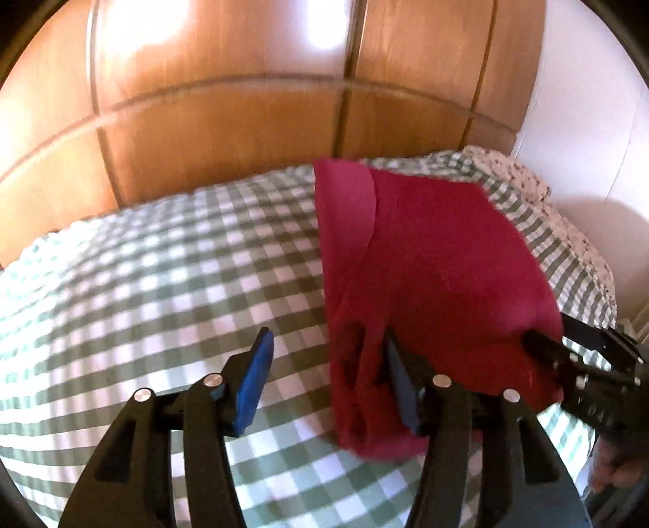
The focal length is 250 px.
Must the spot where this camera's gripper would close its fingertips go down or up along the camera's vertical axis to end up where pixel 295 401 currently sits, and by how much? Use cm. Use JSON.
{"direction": "down", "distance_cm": 4.4}

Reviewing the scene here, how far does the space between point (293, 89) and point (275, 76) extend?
0.127 feet

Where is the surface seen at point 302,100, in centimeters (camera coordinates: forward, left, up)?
(33.1, 3.4, 27.7)

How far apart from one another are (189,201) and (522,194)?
704 millimetres

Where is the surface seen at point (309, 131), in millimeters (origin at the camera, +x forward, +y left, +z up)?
(379, 25, 242)

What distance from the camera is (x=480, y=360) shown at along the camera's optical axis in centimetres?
12.3

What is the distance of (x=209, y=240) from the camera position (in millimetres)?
220

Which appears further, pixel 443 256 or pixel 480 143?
pixel 480 143

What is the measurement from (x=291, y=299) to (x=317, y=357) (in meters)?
0.050

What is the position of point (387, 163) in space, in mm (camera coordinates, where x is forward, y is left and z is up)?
(401, -112, 193)

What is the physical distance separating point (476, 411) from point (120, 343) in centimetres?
22.0

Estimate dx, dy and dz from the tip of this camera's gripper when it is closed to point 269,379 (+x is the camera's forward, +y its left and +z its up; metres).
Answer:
(0.018, 0.034, -0.033)

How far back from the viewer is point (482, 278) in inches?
5.99

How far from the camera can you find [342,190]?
18.5cm

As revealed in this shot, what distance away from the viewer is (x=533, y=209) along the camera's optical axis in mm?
364

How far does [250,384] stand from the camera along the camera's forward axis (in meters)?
0.082

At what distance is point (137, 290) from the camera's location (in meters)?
0.171

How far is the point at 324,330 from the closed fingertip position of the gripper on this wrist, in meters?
0.047

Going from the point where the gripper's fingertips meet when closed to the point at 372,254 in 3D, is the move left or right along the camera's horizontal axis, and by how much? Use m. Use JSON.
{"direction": "right", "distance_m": 0.031}

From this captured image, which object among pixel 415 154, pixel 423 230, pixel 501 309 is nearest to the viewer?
pixel 501 309

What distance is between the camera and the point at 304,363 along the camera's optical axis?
0.518 feet

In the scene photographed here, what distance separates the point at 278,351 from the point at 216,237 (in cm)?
12.9

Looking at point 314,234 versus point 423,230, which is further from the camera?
point 314,234

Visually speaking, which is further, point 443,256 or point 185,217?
point 185,217

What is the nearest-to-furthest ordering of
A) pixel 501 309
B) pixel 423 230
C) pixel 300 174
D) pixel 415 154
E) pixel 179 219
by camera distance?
pixel 501 309 → pixel 423 230 → pixel 179 219 → pixel 300 174 → pixel 415 154

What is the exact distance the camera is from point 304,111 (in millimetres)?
347

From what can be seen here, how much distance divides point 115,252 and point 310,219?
0.218 meters
